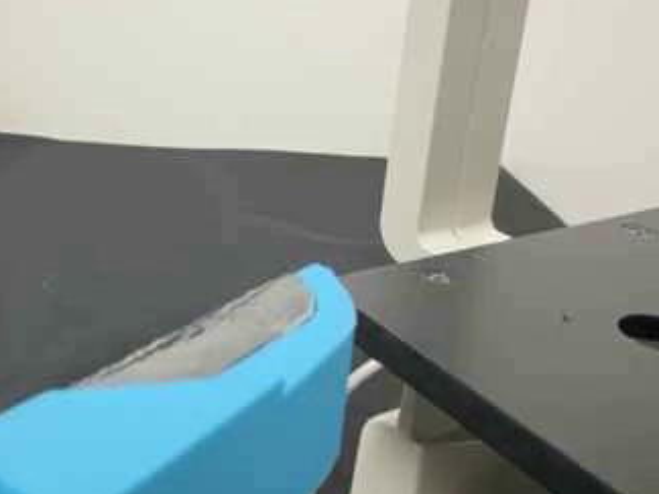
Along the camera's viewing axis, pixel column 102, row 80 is 100.5 centimeters out.
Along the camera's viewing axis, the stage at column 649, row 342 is 34.9 centimeters out.
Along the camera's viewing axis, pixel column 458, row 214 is 40.7 centimeters out.
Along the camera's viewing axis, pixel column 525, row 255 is 40.6 centimeters out.
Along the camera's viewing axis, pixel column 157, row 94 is 101.4 centimeters out.
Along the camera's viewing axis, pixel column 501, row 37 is 37.9 centimeters out.
